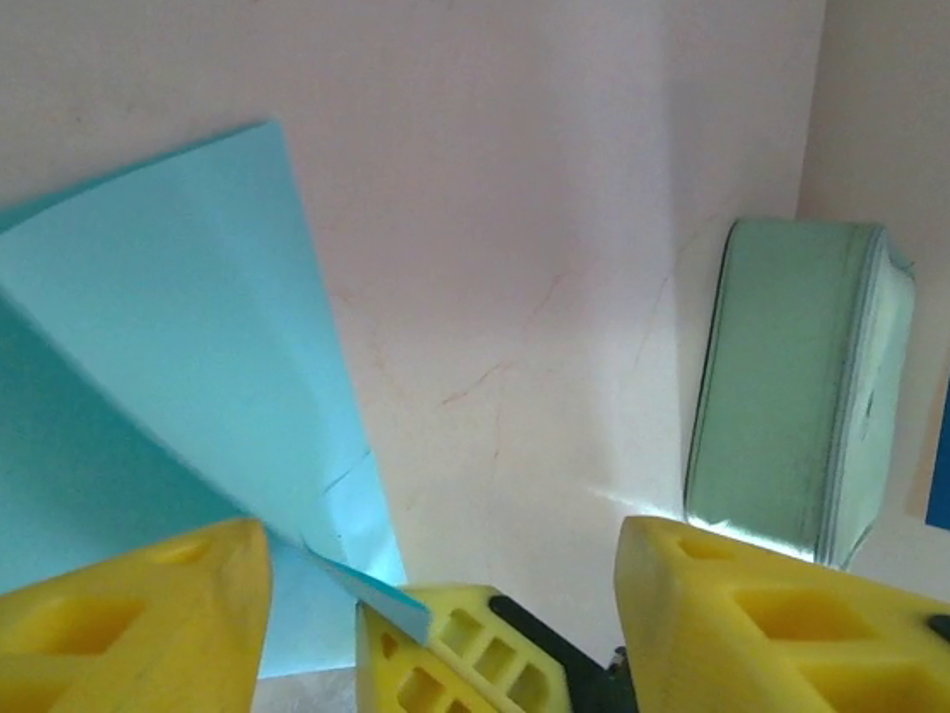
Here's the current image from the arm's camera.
Which side would I find the paper at [113, 383] on relative to my fingers, left or right?
(1) right
(2) left
=> (2) left
depth from camera for the paper at [113, 383]
(1) 7 cm
(2) 30 cm
(3) 14 cm
=> (3) 14 cm
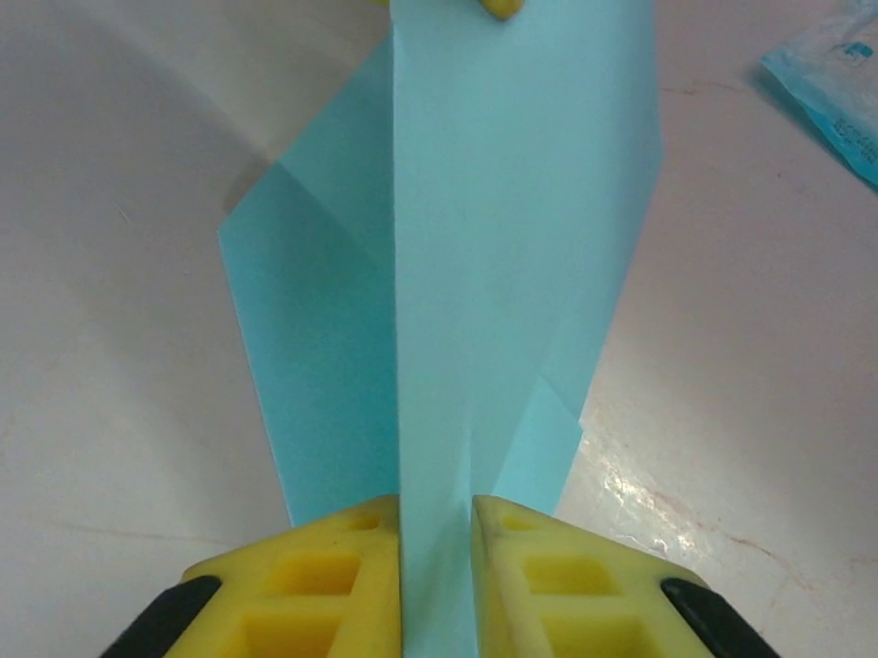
depth from camera for the light-blue paper at [428, 257]
(1) 10 cm
(2) 7 cm
(3) 14 cm
=> (3) 14 cm
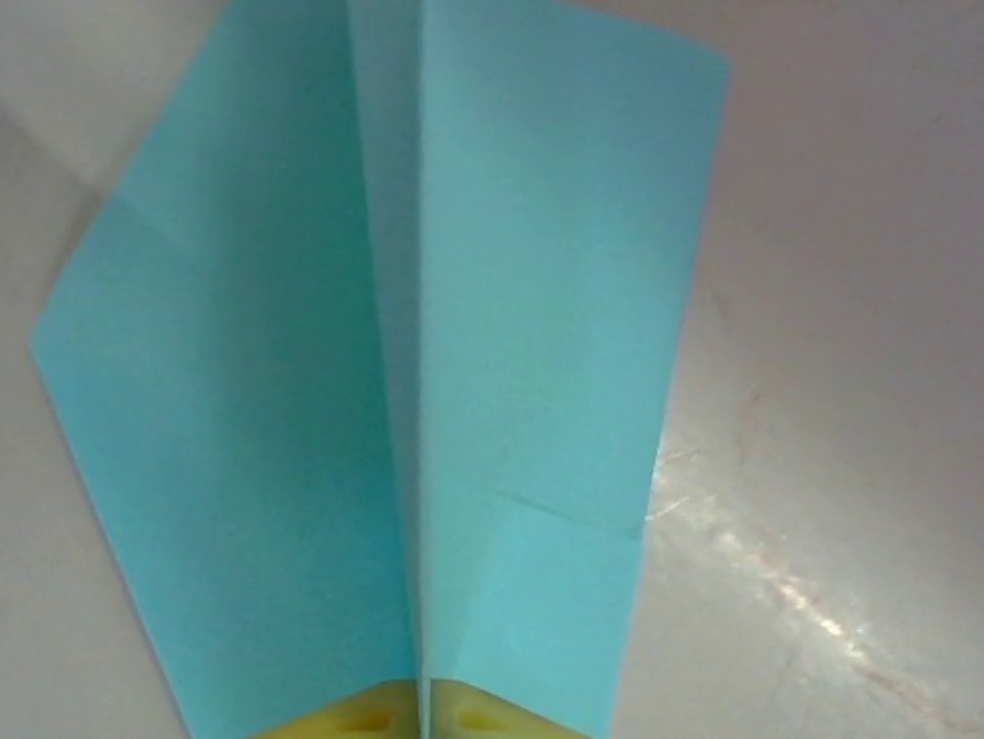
depth from camera for the paper at [353, 341]
(1) 22 cm
(2) 13 cm
=> (2) 13 cm
